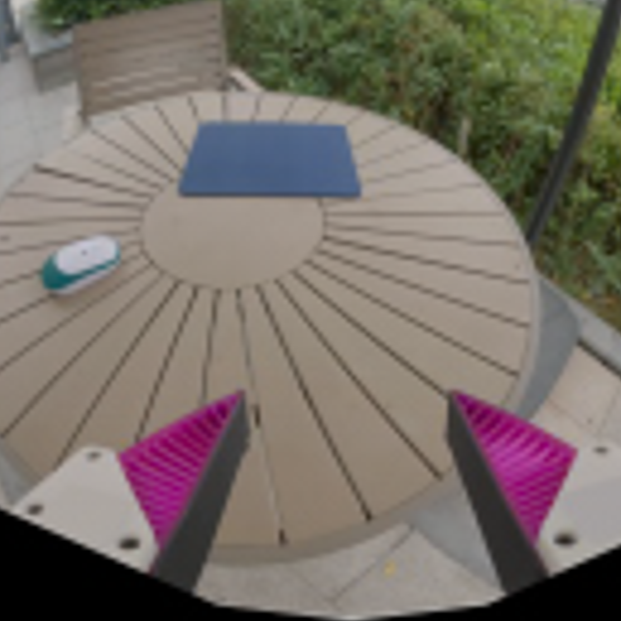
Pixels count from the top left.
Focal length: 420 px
Of the two, the surface at column 156, row 281 and the surface at column 556, row 488, which is closest to the camera? Use a full sentence.
Answer:
Depth-wise, of the surface at column 156, row 281 and the surface at column 556, row 488, the nearer is the surface at column 556, row 488.
Distance from camera: which is greater, the grey pole at column 608, row 36 or the small pale mouse at column 79, row 262? Use a full sentence.
Answer:
Of the grey pole at column 608, row 36 and the small pale mouse at column 79, row 262, the one farther from the camera is the grey pole.
How far into the scene is the wooden chair at column 151, row 50, counting from the camera? Use a full sentence.
Answer:
From the lens, the wooden chair at column 151, row 50 is about 98.0 centimeters away.
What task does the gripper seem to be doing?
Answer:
Possibly moving the mouse-like object onto the mat.
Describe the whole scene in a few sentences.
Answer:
A round, slatted brown table stands outdoors on a paved area, with a dark blue rectangular mat and a small white and teal mouse-like object on it. A slatted chair is behind the table, next to green bushes and a dark pole. Two gripper fingers with magenta inner surfaces reach in from the bottom of the view.
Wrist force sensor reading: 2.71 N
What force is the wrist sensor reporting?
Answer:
The wrist force sensor reads 2.71 N.
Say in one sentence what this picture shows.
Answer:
A gripper with magenta-lined fingers is held over a round slatted outdoor table with a blue mat and a small white and green object that looks like a computer mouse.
